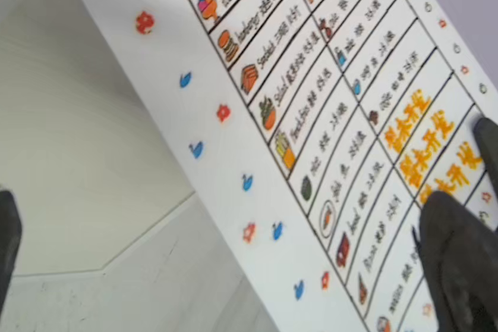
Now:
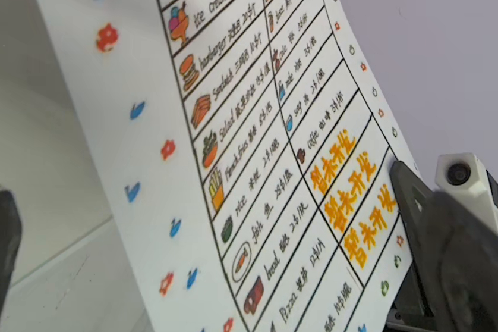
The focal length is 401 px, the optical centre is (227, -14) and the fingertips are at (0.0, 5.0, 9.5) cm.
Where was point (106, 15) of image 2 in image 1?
[140, 5]
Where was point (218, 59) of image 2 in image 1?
[255, 33]
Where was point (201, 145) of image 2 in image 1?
[257, 109]
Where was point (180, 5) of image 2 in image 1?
out of view
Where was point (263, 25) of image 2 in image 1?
out of view
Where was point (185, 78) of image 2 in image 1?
[225, 50]
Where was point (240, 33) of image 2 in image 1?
[273, 8]
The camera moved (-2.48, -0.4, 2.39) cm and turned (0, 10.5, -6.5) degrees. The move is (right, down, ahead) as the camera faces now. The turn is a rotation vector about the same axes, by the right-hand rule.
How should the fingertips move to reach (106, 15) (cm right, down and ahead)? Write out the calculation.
Same point in image 1: (140, 5)
Lens distortion: small
Corrected for the turn = (140, 5) rotated by (0, -10.5, 6.5) degrees = (57, -9)
Parallax in x = 57 - 106 = -49 px
Pixels from centre = 57 - 227 = -170 px
Depth = (focal length × move right - pixels from centre × move ahead) / parallax = (401 × (-2.48) - (-170) × 2.39) / (-49) = (-994.48 - (-406.3)) / (-49) = -588.18 / (-49) = 12.0 cm
Right of the camera = (x - centre x) × depth / focal length = (106 - 227) × 12.0 / 401 = -3.6 cm
Down from the camera = (y - centre y) × depth / focal length = (15 - (-14)) × 12.0 / 401 = 0.9 cm
Offset = (right, down, depth) - fingertips = (-3.6, 0.9, 12.0) - (0.0, 5.0, 9.5) = (-3.6, -4.1, 2.5) cm
Is that point where the fingertips would close? no
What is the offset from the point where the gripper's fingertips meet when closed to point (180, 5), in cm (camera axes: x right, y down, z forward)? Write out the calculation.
Same point in image 1: out of view, so can't triangulate
Depth by eye ≈ 13.8 cm
Right of the camera = (x - centre x) × depth / focal length = (180 - 227) × 13.8 / 401 = -1.6 cm
Down from the camera = (y - centre y) × depth / focal length = (5 - (-14)) × 13.8 / 401 = 0.7 cm
Offset = (right, down, depth) - fingertips = (-1.6, 0.7, 13.8) - (0.0, 5.0, 9.5) = (-1.6, -4.3, 4.3) cm
Is that point where the fingertips would close? no
